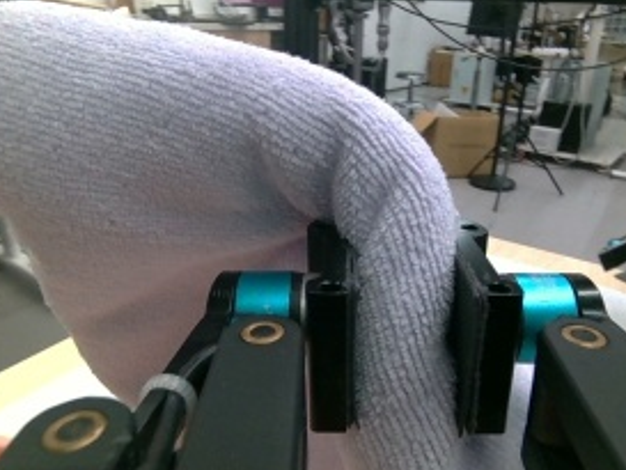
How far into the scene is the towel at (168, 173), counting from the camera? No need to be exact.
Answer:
0.1 m.
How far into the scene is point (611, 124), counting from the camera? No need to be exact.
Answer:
3.9 m.
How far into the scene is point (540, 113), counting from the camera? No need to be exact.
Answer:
3.2 m.
